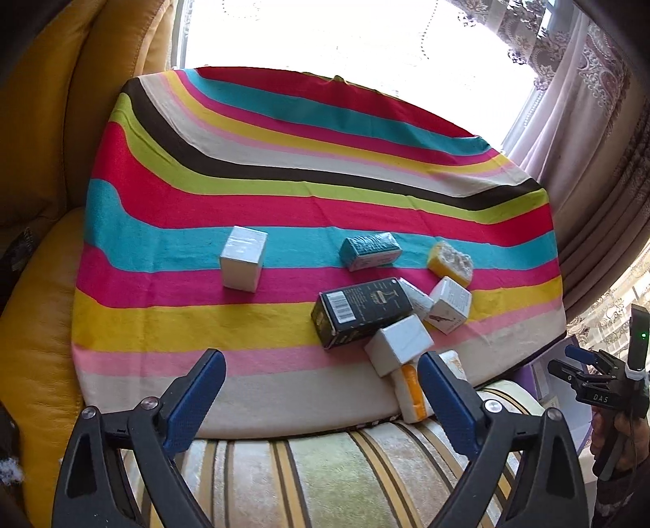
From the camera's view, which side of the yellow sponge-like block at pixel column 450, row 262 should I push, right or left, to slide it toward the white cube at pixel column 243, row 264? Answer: right
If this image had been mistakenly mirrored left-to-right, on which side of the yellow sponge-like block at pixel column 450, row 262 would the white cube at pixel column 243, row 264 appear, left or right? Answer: right
